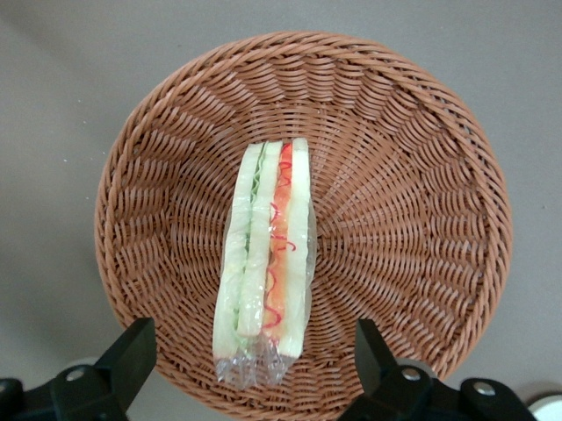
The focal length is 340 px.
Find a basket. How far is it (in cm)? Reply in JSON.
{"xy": [410, 197], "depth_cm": 26.9}
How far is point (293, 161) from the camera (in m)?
0.234
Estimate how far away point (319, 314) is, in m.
0.295
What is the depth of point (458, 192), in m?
0.241
